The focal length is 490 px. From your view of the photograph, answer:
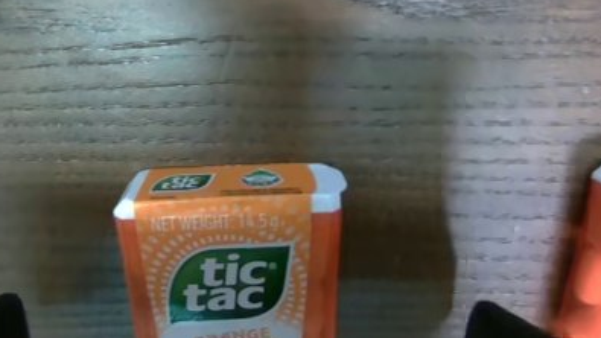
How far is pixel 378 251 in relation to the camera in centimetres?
10.2

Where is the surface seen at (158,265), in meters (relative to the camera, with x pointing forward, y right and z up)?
(0.082, -0.024, -0.016)

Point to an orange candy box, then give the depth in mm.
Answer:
(233, 283), 85 mm

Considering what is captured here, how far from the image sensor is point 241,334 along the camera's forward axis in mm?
89

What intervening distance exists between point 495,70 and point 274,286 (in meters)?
0.053

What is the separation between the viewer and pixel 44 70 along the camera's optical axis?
8.0 centimetres

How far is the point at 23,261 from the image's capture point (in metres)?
0.094

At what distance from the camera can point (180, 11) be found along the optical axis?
0.263 ft

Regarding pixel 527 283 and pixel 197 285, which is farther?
pixel 527 283

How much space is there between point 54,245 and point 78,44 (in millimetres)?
41

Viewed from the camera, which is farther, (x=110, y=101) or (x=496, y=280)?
(x=496, y=280)

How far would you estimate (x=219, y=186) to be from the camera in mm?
85

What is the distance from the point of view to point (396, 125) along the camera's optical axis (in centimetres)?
9.1

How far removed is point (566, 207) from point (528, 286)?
18 mm

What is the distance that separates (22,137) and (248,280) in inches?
1.90

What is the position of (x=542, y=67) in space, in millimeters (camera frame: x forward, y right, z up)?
(90, 41, 18)

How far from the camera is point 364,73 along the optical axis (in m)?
0.087
